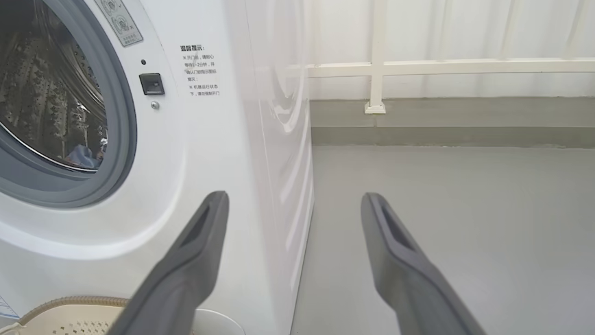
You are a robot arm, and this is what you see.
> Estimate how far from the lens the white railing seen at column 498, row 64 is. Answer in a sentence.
The range from the camera to the white railing seen at column 498, row 64 is 1156 millimetres.
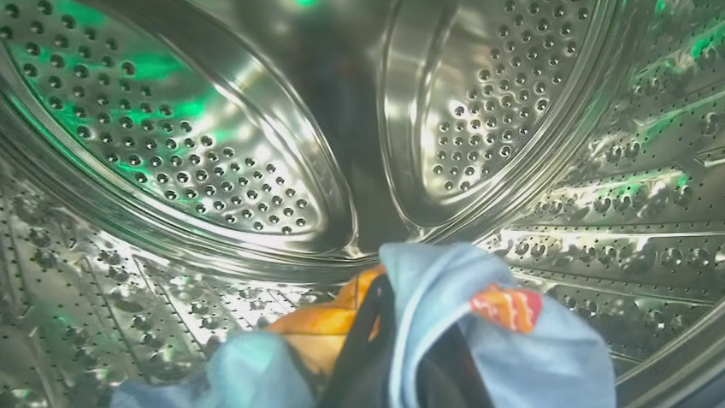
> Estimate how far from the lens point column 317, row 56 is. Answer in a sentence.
The range from the camera to point column 317, row 56 is 322 millimetres.
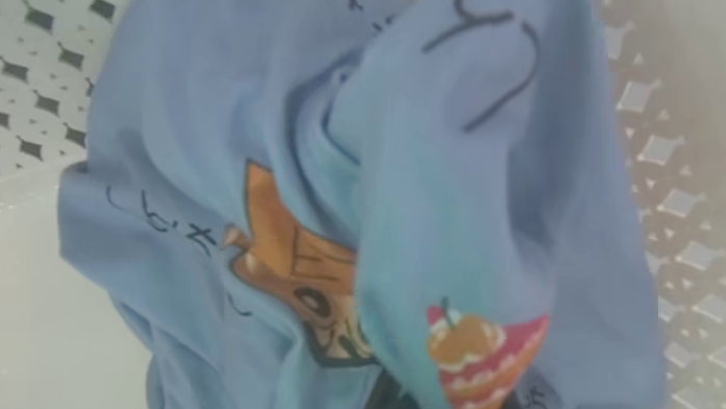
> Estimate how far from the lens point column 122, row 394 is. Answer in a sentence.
The range from the camera to point column 122, row 394 is 189 millimetres.
